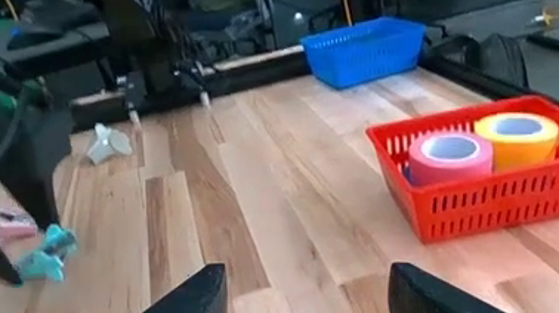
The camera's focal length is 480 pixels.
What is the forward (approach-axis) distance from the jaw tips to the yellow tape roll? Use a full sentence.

Along the gripper's pointing direction, the yellow tape roll lies ahead of the fingertips by 273mm.

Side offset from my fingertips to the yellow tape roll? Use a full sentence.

The left/right displacement of the yellow tape roll relative to the tool tip is 188mm to the right.

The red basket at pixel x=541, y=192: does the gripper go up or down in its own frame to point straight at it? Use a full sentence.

In the end effector's frame, pointing straight at the red basket at pixel x=541, y=192 requires the gripper to move down.

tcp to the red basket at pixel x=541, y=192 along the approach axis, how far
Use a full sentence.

The red basket at pixel x=541, y=192 lies ahead of the gripper tips, along the gripper axis, by 224mm.

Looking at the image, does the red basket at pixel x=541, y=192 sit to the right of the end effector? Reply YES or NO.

YES

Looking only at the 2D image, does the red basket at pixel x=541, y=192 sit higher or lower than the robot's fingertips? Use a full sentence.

The red basket at pixel x=541, y=192 is higher in the 2D image.

